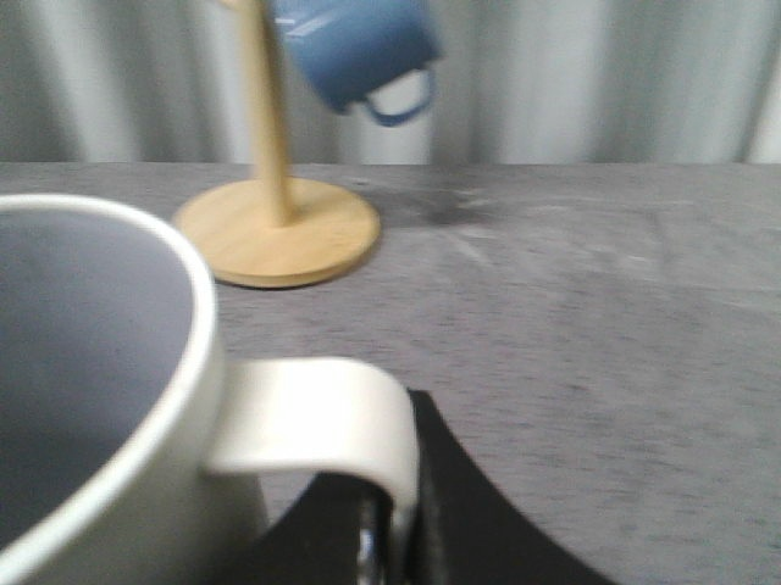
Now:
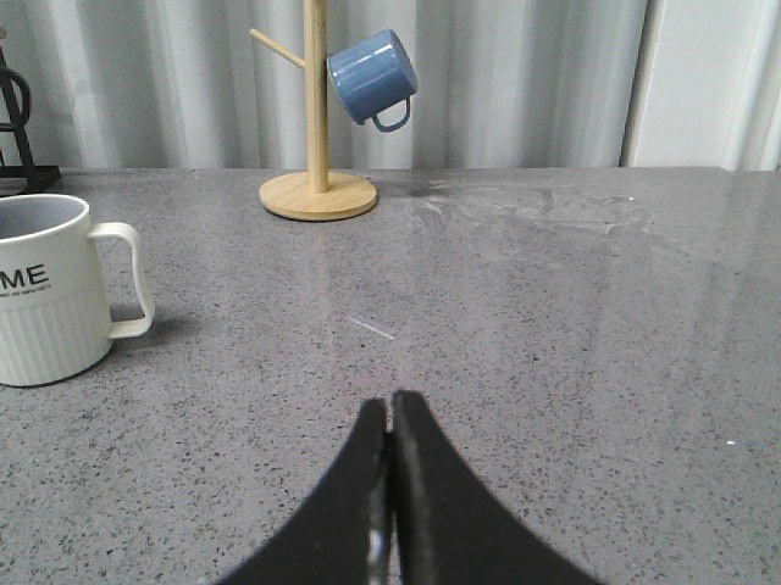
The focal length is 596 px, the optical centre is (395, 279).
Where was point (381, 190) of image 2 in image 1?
[382, 212]
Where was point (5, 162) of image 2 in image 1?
out of view
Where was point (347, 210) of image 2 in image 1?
[324, 268]
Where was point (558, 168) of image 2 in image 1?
[653, 165]
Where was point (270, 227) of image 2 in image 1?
hidden
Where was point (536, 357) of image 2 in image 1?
out of view
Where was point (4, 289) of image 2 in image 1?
out of view
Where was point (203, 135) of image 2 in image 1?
[104, 110]
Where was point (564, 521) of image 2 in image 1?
out of view
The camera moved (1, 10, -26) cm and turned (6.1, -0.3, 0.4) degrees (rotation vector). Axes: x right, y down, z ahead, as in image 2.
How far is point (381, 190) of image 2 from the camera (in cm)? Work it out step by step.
Match in image 1: (382, 212)
Lens distortion: small
With the camera's turn undone = (382, 212) rotated by (-6.1, 0.3, -0.4) degrees = (385, 276)
Disparity in y = 276 - 190 = 86 px
Pixels from centre = 276 - 279 = -3 px
Depth = (focal length × move down - pixels from centre × move ahead) / disparity = (596 × 10 - (-3) × (-26)) / 86 = (5960 - 78) / 86 = 5882 / 86 = 68.4 cm
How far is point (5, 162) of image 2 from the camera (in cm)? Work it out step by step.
Match in image 1: out of view, so can't triangulate
Estimated depth ≈ 72.5 cm
